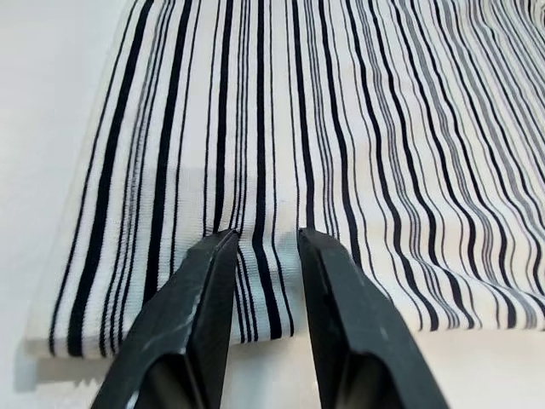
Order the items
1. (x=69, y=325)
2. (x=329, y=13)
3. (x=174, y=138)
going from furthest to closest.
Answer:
(x=329, y=13) → (x=174, y=138) → (x=69, y=325)

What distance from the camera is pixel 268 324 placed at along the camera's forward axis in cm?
9.2

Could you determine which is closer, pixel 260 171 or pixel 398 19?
pixel 260 171

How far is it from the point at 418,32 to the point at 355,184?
0.13 m

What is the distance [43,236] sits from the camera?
3.50 inches

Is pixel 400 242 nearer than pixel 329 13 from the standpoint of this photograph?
Yes

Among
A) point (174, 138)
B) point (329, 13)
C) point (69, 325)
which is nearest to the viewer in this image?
point (69, 325)

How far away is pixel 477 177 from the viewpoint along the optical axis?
140 millimetres

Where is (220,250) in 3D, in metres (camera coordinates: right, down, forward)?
(-0.016, 0.010, 0.079)

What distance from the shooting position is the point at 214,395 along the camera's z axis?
0.214 feet

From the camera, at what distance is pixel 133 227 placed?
3.72 inches

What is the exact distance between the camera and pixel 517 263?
0.403 ft

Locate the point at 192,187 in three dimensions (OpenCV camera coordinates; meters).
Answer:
(-0.031, -0.013, 0.102)

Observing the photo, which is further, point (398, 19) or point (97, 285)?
point (398, 19)

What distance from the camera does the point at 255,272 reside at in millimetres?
99

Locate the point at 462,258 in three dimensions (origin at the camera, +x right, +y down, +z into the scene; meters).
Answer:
(0.090, 0.019, 0.121)

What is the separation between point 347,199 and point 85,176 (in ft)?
0.36

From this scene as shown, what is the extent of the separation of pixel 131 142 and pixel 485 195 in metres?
0.17

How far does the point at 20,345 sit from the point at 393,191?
0.509 ft

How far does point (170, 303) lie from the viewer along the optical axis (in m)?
0.06

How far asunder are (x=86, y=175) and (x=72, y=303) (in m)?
0.05

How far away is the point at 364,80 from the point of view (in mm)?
150

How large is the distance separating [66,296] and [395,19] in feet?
0.78
